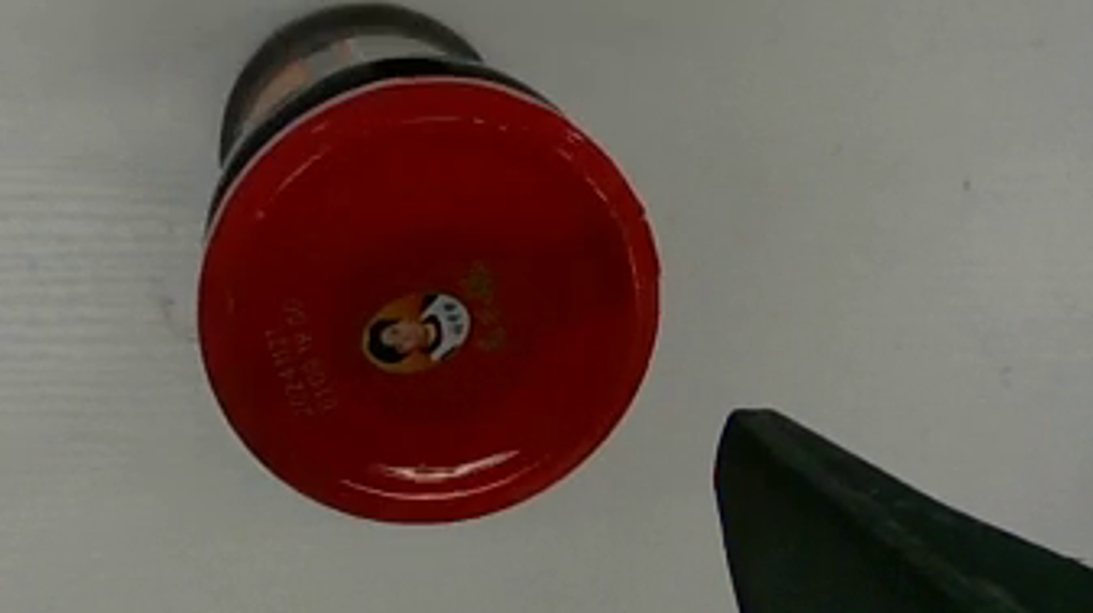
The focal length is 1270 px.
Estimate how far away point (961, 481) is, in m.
0.348
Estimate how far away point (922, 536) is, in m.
0.099
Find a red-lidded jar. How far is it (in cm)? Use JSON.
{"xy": [426, 274], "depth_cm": 17.4}
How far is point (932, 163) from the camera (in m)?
0.320
